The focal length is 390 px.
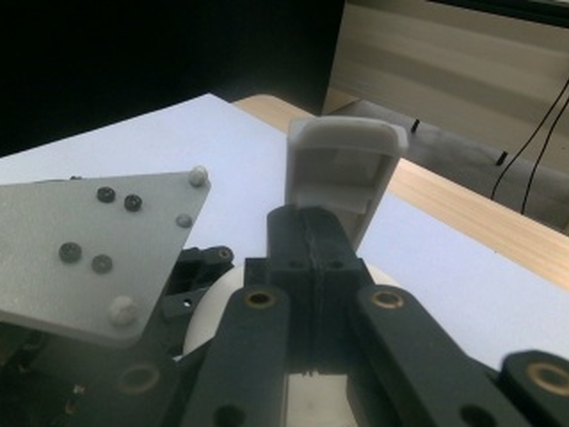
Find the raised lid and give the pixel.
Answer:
(344,168)

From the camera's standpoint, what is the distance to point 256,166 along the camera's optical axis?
0.399 metres

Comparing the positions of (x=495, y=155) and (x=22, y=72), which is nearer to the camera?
(x=22, y=72)

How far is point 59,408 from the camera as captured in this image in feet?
0.299

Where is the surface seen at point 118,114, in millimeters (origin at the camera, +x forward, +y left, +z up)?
(750, 331, 196)

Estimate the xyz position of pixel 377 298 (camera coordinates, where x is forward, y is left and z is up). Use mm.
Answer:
(72, -17, -16)

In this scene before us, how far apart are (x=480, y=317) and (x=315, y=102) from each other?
1132 mm

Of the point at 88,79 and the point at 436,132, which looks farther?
the point at 436,132

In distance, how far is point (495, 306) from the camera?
0.281 m

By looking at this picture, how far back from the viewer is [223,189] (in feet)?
1.199

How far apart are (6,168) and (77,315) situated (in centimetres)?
38.5

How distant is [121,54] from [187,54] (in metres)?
0.156

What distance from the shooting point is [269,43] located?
1.001m

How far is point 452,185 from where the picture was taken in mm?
432

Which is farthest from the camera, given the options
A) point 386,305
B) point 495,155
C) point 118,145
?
point 495,155

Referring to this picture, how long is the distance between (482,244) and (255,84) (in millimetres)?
828

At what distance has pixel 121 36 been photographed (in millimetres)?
689

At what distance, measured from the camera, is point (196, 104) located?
1.646ft
